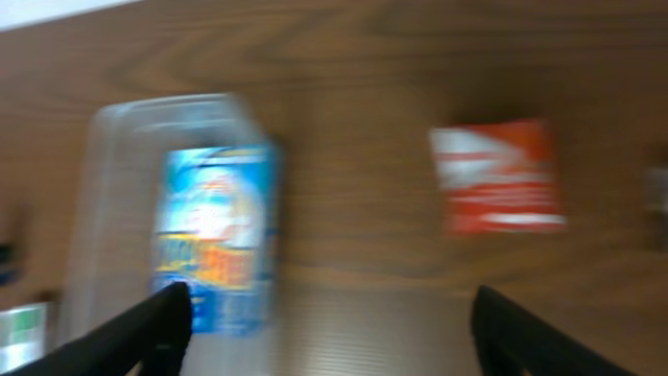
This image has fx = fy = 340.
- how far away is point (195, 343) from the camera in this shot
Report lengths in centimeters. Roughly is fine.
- 33 cm.
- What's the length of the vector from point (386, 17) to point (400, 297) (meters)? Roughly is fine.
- 0.26 m or so.
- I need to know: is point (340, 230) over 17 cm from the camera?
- Yes
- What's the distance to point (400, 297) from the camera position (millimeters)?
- Close to 287 mm.
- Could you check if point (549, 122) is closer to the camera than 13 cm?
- No
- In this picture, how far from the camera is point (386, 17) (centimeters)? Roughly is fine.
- 33 cm from the camera.
